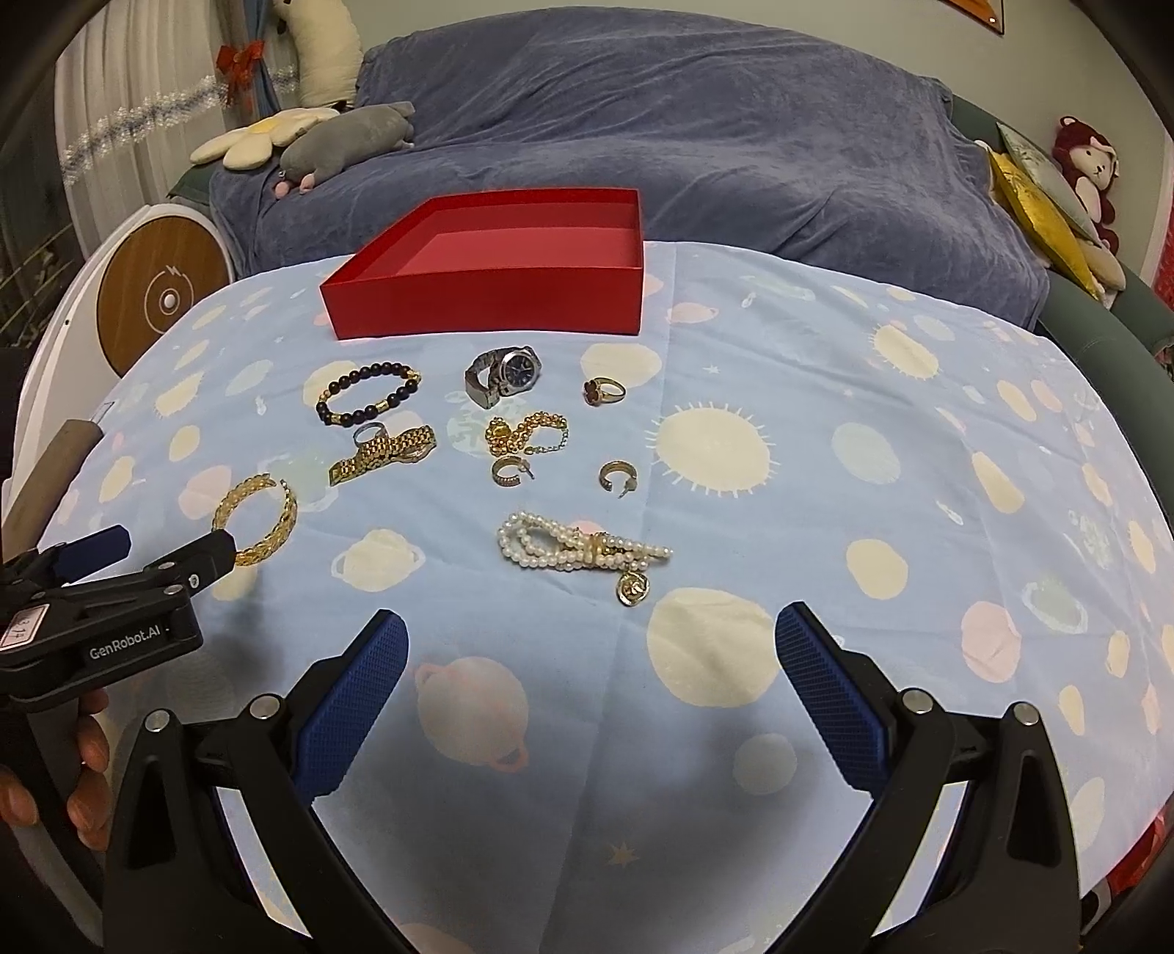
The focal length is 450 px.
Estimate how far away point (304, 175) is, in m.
0.83
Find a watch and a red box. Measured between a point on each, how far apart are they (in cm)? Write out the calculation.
Watch: pixel (515, 369), depth: about 25.4 cm
Red box: pixel (462, 276), depth: about 27.6 cm
Difference in the image plane: about 8.4 cm
Depth difference = 27.6 - 25.4 = 2.2 cm
Distance = sqrt(difference in the image plane^2 + depth difference^2) = sqrt(8.4^2 + 2.2^2) = 8.7 cm
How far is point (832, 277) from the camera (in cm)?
38.3
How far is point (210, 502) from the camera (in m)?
0.20
